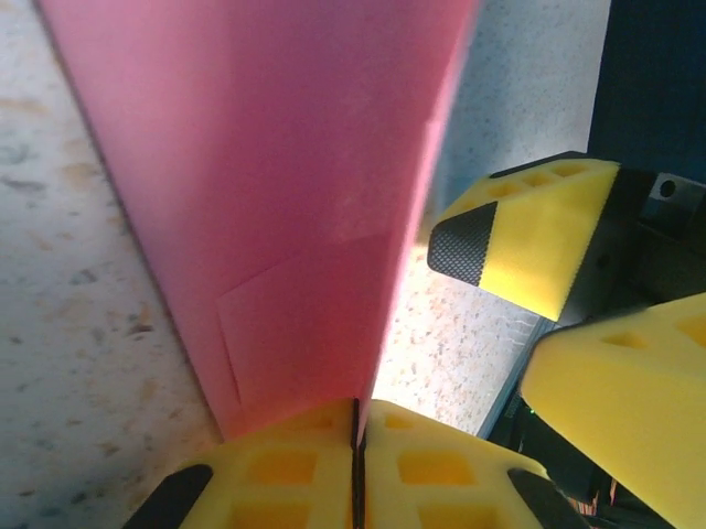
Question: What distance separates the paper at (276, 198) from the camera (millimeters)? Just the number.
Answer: 83

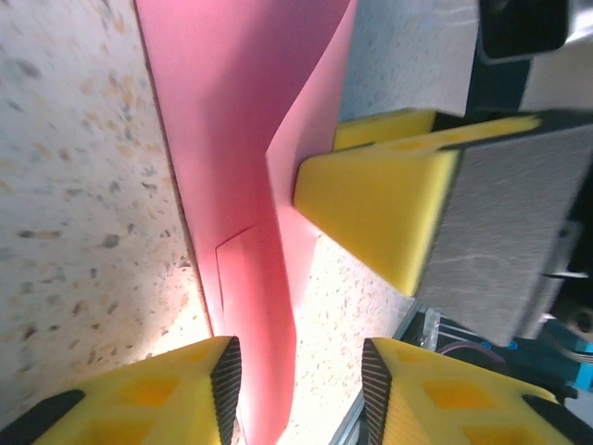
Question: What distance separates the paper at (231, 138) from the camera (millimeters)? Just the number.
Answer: 107

